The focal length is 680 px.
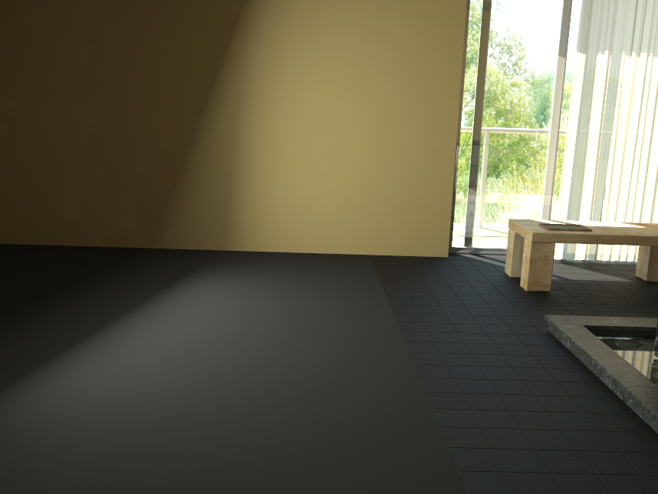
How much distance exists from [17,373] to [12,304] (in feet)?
3.49

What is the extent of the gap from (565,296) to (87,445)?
10.5 feet

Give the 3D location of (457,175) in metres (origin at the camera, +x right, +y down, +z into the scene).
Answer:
(1.04, -0.58, 5.51)

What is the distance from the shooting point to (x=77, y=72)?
5056 millimetres

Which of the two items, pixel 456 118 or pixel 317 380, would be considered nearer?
pixel 317 380

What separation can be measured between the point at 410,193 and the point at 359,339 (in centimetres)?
209

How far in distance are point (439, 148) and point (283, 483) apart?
3.59 metres

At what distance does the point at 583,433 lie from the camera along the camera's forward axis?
2.62 meters

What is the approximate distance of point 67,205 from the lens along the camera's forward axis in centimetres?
527

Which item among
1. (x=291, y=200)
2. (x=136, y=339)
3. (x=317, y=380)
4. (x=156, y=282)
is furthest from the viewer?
(x=291, y=200)

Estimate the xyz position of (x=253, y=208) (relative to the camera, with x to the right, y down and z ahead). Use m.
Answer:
(-0.59, -0.31, 5.33)

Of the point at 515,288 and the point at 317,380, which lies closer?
the point at 317,380

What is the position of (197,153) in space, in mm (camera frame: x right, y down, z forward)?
(-1018, -721, 5220)

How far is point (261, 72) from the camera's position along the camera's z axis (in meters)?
5.11

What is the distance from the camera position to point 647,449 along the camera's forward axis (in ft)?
8.26

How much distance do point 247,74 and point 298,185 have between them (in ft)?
3.04

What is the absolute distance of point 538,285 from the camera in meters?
4.56

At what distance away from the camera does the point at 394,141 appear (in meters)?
5.26

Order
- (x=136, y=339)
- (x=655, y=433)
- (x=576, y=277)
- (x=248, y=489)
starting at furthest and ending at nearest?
1. (x=576, y=277)
2. (x=136, y=339)
3. (x=655, y=433)
4. (x=248, y=489)

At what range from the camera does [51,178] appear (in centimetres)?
522

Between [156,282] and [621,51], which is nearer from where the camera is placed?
[156,282]

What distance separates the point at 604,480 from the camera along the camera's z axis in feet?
7.55

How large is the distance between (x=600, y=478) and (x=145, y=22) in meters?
4.28
